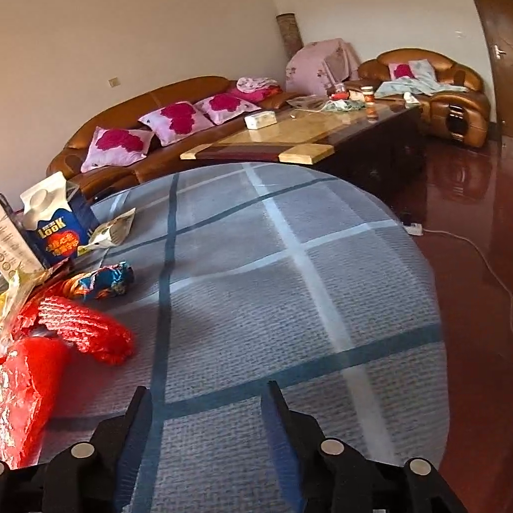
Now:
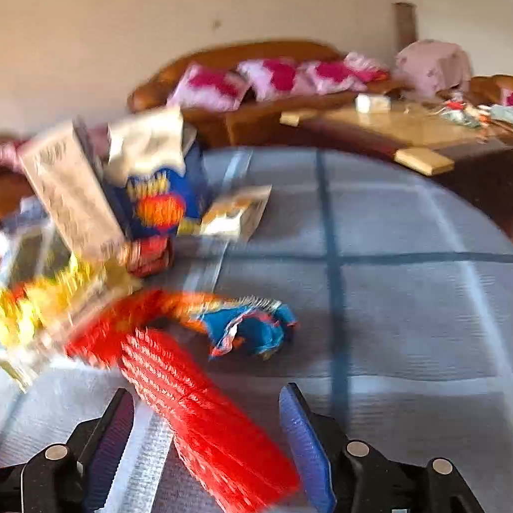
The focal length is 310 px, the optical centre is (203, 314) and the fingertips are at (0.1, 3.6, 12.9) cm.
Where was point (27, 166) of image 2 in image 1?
out of view
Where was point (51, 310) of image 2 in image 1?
out of view
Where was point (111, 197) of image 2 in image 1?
[28, 239]
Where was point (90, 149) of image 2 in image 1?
[10, 210]
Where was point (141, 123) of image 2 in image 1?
[40, 185]
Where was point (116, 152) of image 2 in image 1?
[27, 209]
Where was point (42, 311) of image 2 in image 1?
out of view
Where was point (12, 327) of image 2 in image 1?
out of view
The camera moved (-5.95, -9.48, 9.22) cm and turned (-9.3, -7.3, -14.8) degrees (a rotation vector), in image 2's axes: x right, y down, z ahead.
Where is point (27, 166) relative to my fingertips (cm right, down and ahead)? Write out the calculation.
Same point in image 1: out of view, so can't triangulate
Estimated depth ≈ 20.0 cm
Right of the camera ≈ -14.2 cm
Down from the camera ≈ -12.0 cm
From the fingertips = (right, down, depth) − fingertips = (-14.2, -12.0, 20.0) − (0.1, 3.6, 12.9) = (-14.3, -15.6, 7.1) cm
Is that point where the fingertips would close? no
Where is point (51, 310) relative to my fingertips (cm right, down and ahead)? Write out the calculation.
Same point in image 1: out of view, so can't triangulate
Estimated depth ≈ 18.9 cm
Right of the camera ≈ -10.1 cm
Down from the camera ≈ -0.3 cm
From the fingertips = (right, down, depth) − fingertips = (-10.1, -0.3, 18.9) − (0.1, 3.6, 12.9) = (-10.2, -3.9, 6.0) cm
Is that point where the fingertips would close? no
